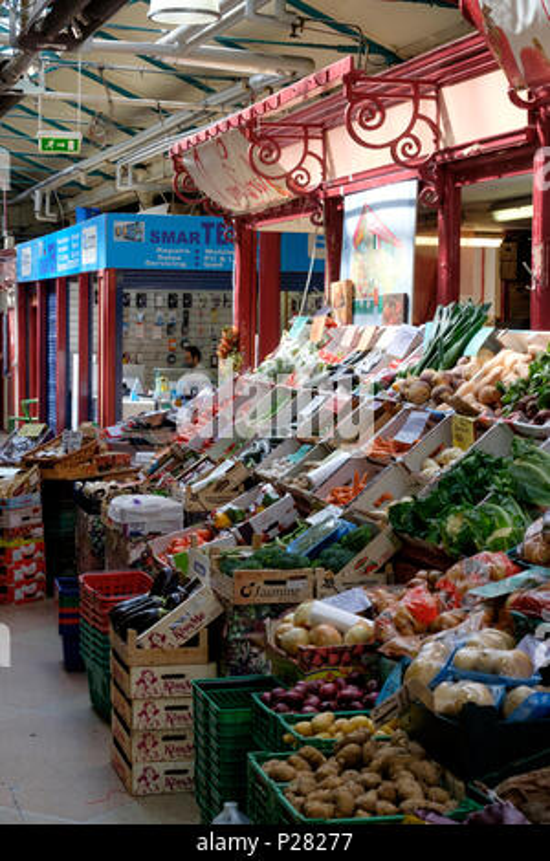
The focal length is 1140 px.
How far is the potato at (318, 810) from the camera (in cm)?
291.0
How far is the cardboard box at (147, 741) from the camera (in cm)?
495.3
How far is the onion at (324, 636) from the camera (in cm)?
423.0
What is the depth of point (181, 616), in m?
4.969
